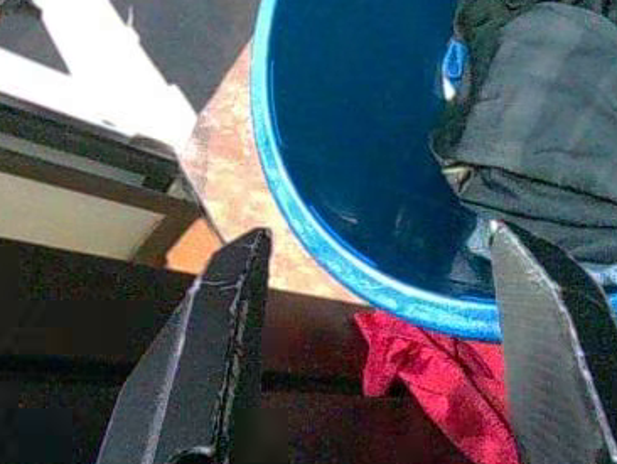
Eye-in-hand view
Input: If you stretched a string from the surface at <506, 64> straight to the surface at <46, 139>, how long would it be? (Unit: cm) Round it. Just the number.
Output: 87
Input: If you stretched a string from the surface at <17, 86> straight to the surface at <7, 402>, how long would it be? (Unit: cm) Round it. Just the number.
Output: 95
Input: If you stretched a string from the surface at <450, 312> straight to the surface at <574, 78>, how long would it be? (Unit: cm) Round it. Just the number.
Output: 16
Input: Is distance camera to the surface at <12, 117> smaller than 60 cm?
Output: No
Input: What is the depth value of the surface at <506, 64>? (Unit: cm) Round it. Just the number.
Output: 37
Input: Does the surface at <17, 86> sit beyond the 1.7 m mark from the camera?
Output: No
